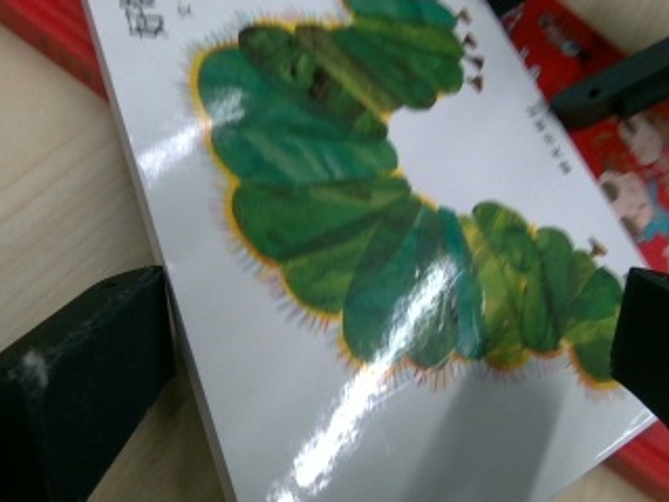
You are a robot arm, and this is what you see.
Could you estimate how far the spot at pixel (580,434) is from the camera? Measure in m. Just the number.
0.095
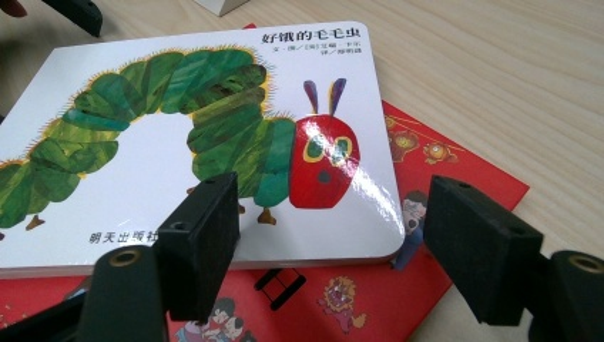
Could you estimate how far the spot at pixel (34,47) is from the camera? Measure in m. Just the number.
0.235
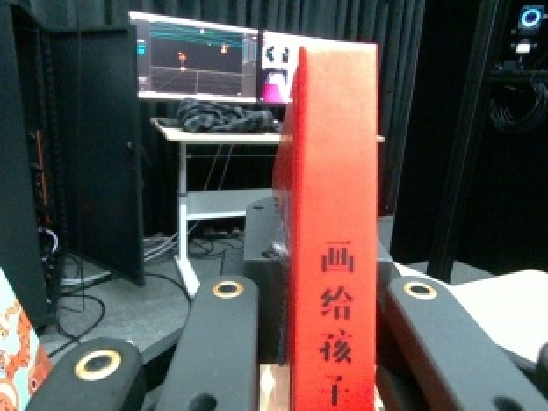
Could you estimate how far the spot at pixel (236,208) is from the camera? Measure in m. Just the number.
2.111
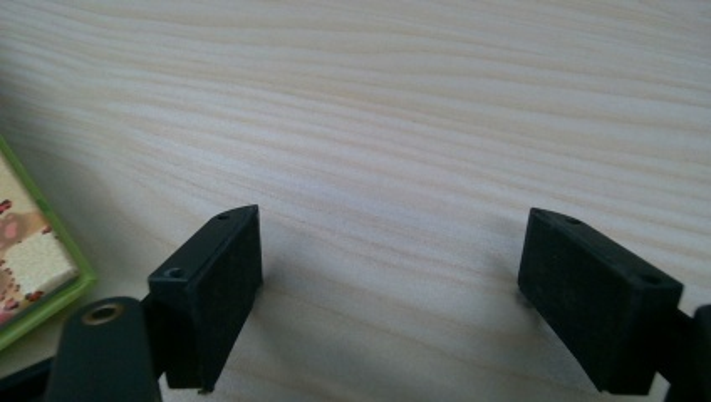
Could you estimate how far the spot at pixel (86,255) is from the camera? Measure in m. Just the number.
0.107
